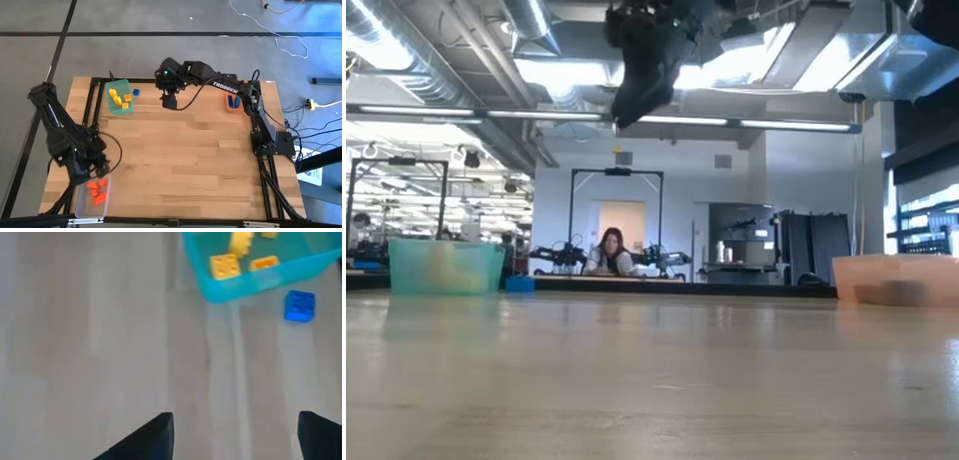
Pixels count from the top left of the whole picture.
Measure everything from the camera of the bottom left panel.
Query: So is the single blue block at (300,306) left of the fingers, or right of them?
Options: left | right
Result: right
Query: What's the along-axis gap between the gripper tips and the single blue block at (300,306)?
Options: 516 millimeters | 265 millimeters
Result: 265 millimeters
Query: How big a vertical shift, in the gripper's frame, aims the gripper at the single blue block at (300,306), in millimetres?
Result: up by 19 millimeters
